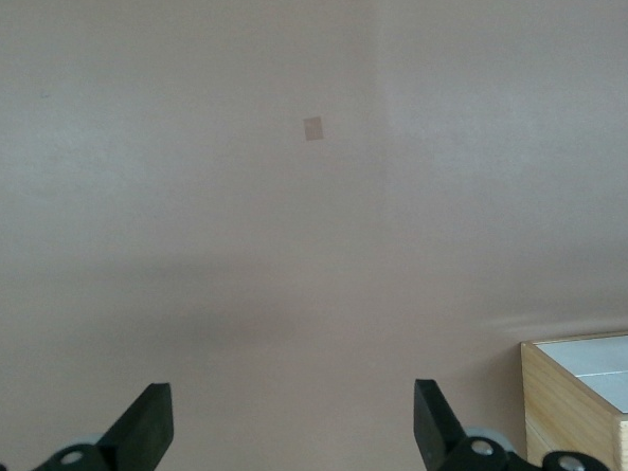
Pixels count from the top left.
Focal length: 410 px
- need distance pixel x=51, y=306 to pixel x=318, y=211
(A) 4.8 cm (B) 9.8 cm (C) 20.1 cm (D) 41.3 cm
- D
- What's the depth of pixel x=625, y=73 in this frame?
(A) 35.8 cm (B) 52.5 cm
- B
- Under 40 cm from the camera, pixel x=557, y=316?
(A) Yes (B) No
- B
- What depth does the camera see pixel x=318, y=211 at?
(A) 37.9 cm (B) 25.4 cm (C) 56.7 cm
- C
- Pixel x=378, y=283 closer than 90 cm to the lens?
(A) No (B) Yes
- B
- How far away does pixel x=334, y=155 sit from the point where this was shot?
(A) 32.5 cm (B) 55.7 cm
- B
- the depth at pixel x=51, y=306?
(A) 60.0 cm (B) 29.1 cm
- A
